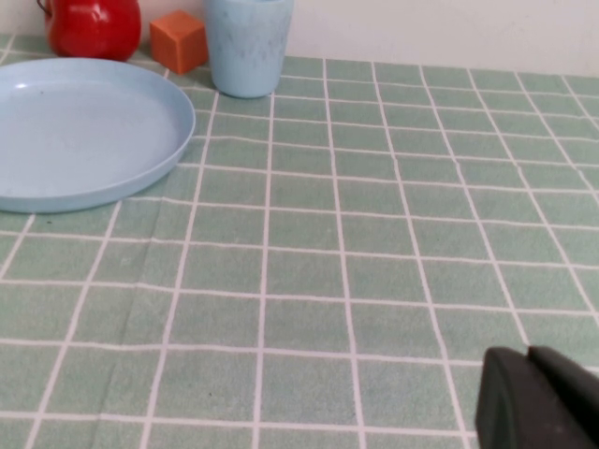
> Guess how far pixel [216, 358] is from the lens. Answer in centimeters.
Roughly 29.6 cm.
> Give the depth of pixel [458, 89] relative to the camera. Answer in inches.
Roughly 22.1 in.
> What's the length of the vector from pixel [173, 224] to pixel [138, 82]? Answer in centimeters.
Roughly 17.1 cm.
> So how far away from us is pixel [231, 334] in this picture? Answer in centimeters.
Roughly 30.8 cm.
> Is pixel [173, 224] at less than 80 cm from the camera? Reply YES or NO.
YES.
